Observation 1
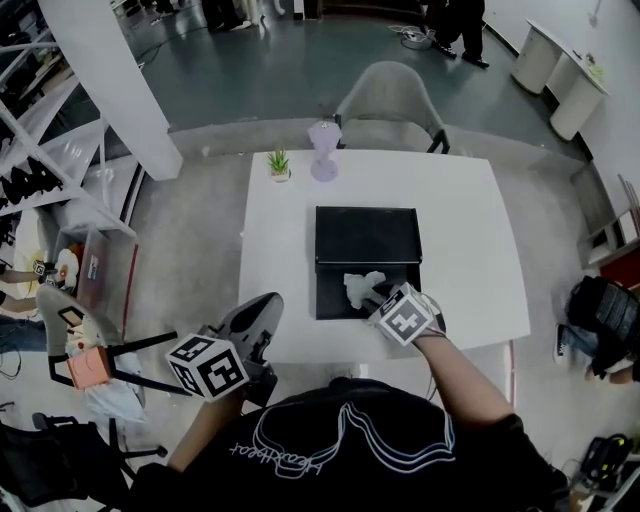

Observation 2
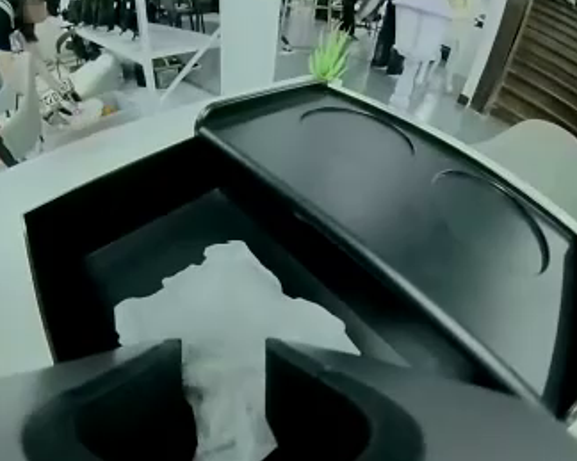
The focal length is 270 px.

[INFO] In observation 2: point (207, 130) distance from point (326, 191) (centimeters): 8
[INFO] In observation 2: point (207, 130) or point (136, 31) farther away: point (136, 31)
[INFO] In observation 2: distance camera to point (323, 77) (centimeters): 38
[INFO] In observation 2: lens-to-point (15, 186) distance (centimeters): 18
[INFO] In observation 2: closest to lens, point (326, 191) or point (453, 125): point (326, 191)
